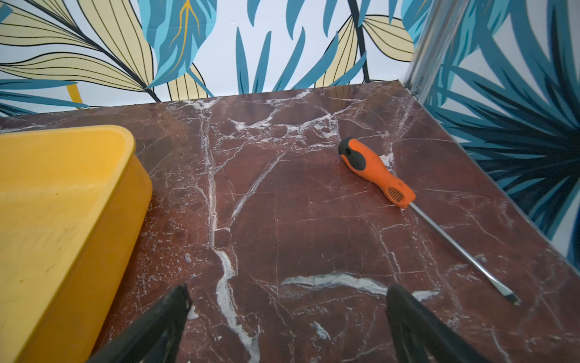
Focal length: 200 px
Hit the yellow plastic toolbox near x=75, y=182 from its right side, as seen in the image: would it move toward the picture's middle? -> no
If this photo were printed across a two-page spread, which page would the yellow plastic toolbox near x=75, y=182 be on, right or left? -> left
